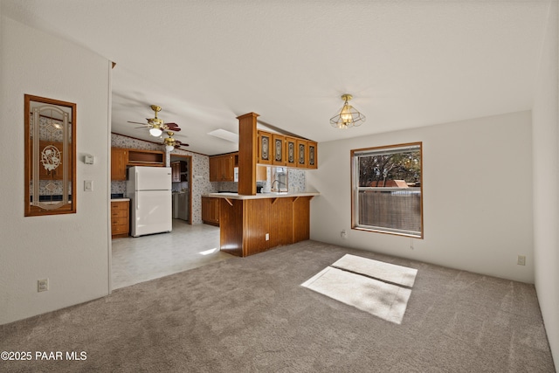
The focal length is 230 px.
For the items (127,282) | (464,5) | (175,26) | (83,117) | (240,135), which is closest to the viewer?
(464,5)

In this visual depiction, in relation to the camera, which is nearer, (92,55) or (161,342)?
(161,342)

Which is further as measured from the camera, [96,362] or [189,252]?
[189,252]

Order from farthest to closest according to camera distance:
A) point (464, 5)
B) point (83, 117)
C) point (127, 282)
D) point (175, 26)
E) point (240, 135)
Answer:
point (240, 135) > point (127, 282) > point (83, 117) > point (175, 26) > point (464, 5)

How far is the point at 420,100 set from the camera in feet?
9.49

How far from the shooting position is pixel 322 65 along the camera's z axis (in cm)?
238

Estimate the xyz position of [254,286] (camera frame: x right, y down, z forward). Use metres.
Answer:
(-0.30, 1.19, 2.79)

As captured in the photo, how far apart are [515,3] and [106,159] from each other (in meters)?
3.67

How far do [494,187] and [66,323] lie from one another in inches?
194

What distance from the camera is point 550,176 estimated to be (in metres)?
1.72

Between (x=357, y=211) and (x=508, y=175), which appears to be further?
(x=357, y=211)

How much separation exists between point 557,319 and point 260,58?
117 inches

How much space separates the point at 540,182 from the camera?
223cm

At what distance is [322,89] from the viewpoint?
285 centimetres

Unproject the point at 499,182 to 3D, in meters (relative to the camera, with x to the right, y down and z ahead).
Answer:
(2.87, -0.06, 3.06)

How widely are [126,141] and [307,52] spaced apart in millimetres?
6032

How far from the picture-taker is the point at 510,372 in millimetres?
1512

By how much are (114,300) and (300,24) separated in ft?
10.3

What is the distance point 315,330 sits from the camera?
6.36ft

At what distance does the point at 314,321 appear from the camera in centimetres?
206

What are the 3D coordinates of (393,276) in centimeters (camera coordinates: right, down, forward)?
(150, 119, 309)

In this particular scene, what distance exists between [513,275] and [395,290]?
1678mm

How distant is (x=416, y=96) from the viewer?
2820 millimetres
